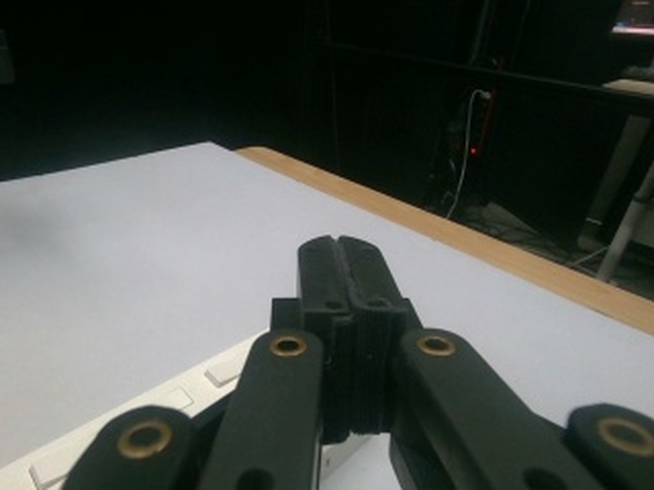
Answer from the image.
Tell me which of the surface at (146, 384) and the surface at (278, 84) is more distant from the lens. The surface at (278, 84).
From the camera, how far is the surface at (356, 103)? 1.67 m.
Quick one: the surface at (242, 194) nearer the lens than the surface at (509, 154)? Yes.
